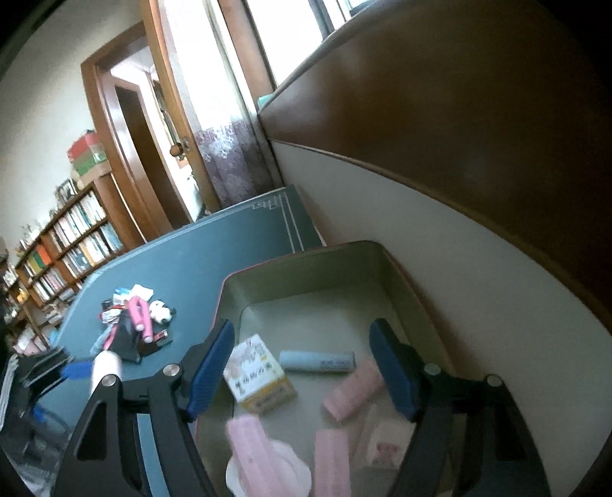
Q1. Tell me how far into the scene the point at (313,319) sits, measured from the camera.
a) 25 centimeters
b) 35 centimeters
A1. a) 25 centimeters

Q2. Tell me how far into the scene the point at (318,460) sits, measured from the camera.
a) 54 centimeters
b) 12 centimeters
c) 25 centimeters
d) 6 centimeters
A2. b) 12 centimeters

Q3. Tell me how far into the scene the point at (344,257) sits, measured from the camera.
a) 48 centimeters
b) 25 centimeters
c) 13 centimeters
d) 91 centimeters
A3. b) 25 centimeters

